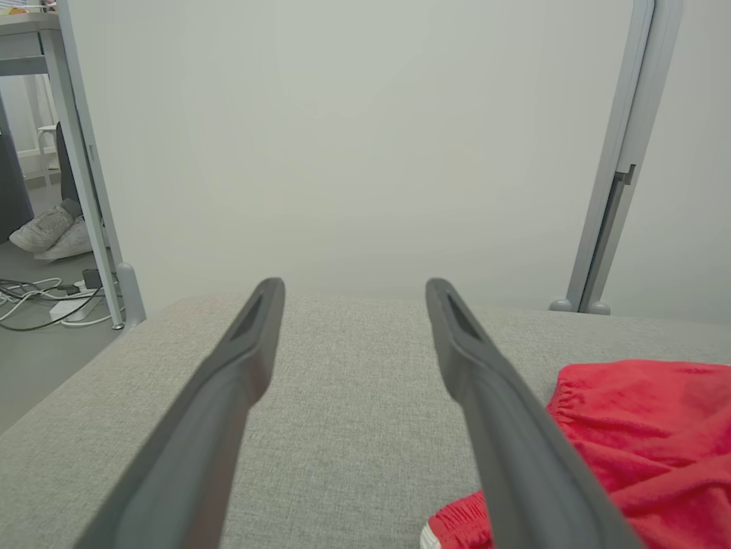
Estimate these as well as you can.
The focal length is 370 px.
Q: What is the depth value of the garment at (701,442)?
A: Looks like 7.6 in.
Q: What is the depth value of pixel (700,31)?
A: Looks like 20.2 in.
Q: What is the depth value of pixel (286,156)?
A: Looks like 27.5 in.
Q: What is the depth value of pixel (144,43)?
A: Looks like 25.7 in.
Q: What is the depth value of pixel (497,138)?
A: Looks like 24.6 in.
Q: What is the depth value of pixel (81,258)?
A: Looks like 56.8 in.
